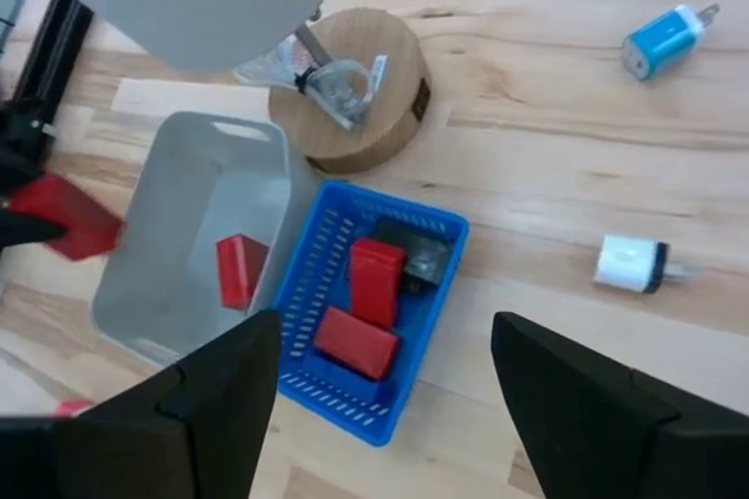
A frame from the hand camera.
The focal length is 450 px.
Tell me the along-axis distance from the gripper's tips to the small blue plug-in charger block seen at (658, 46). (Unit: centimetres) 22 cm.
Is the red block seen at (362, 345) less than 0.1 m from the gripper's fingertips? Nope.
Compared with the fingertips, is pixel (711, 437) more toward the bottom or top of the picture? Bottom.
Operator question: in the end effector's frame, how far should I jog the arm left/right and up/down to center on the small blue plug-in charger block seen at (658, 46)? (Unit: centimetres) Right 19 cm, up 8 cm.
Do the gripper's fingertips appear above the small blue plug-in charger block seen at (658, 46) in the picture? Nope.
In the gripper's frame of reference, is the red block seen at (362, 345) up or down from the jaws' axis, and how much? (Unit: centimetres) Down 13 cm.
